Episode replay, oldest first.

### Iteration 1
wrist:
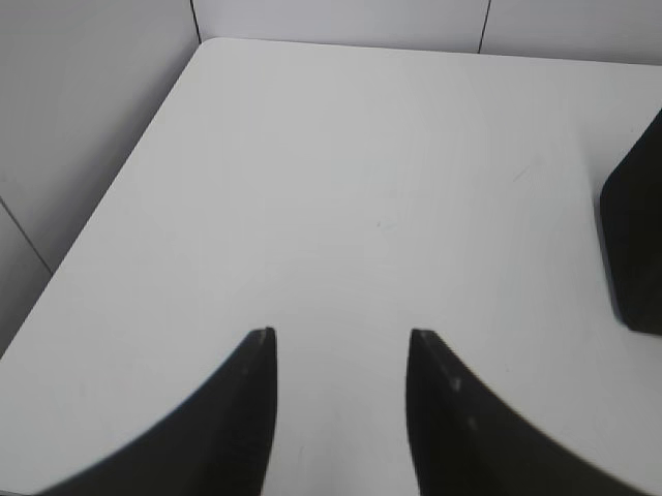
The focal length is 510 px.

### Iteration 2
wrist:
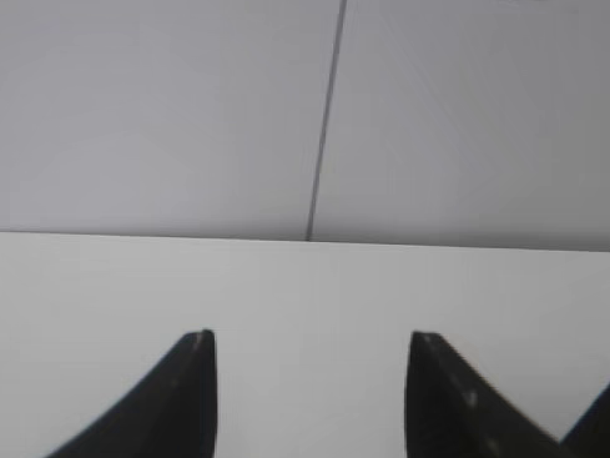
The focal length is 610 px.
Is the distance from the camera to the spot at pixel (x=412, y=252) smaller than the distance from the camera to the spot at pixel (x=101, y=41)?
no
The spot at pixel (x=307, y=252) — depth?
54.7 centimeters
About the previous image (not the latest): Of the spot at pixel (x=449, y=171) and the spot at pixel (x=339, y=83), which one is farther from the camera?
the spot at pixel (x=339, y=83)
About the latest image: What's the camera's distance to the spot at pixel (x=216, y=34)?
48.1 centimeters
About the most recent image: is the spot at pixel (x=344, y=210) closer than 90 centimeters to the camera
yes
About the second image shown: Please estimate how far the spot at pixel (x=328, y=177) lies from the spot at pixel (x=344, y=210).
3.9 centimeters
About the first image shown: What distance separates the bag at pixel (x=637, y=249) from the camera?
41.0 centimeters
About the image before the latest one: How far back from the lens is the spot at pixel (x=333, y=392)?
37.1 centimeters
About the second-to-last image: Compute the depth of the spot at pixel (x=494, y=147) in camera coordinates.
55.9 centimeters
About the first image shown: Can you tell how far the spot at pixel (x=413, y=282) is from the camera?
43.6 centimeters
